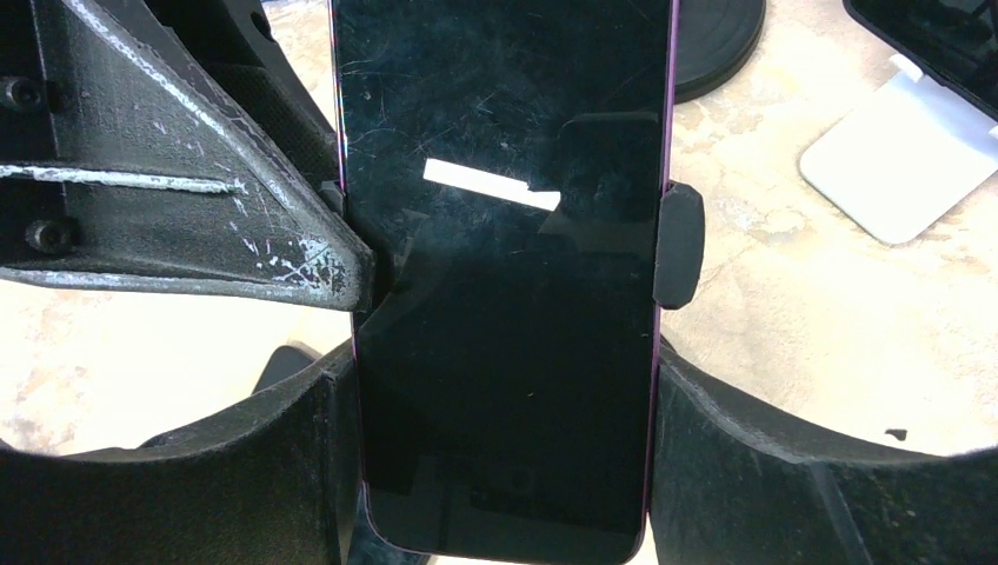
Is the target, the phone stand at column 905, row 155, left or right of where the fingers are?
right
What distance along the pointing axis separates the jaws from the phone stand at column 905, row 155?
approximately 129 millimetres
